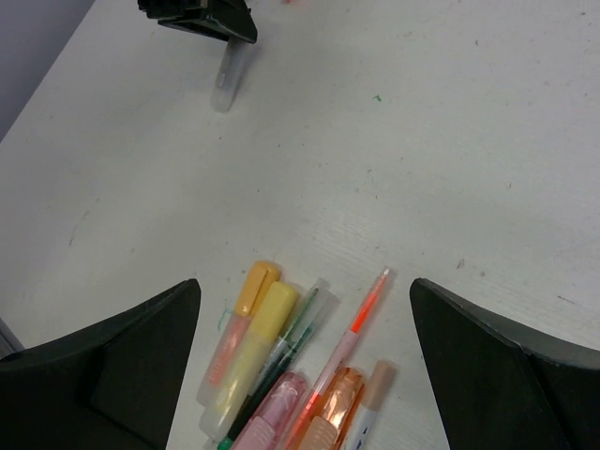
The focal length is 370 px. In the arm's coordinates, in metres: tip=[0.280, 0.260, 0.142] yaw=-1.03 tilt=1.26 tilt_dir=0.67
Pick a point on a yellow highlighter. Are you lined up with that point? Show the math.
Yellow highlighter: pixel (219, 414)
Spot straight below the gripper: (374, 315)
Error right in the picture ≈ -0.110 m
Error up in the picture ≈ -0.067 m
Picture right, in the arm's axes = (cos(yaw), sin(yaw)) = (cos(-1.03), sin(-1.03)) = (0.515, -0.857)
Picture up, in the arm's axes = (-sin(yaw), cos(yaw)) = (0.857, 0.515)
Move = error right × picture right + error up × picture up = -0.110 × (0.515, -0.857) + (-0.067) × (0.857, 0.515) = (-0.114, 0.060) m
Goal = tip + move = (0.280, 0.260) + (-0.114, 0.060) = (0.166, 0.320) m
Distance to move = √((-0.114)² + 0.060²) = 0.129 m
Lined up (within 0.02 m)? 0.129 ≥ 0.02, so no
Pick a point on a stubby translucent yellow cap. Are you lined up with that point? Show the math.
Stubby translucent yellow cap: pixel (263, 272)
Spot straight below the gripper: (374, 315)
Error right in the picture ≈ -0.081 m
Error up in the picture ≈ 0.035 m
Picture right, in the arm's axes = (cos(yaw), sin(yaw)) = (cos(-1.03), sin(-1.03)) = (0.515, -0.857)
Picture up, in the arm's axes = (-sin(yaw), cos(yaw)) = (0.857, 0.515)
Move = error right × picture right + error up × picture up = -0.081 × (0.515, -0.857) + 0.035 × (0.857, 0.515) = (-0.012, 0.087) m
Goal = tip + move = (0.280, 0.260) + (-0.012, 0.087) = (0.268, 0.347) m
Distance to move = √((-0.012)² + 0.087²) = 0.088 m
Lined up (within 0.02 m)? 0.088 ≥ 0.02, so no
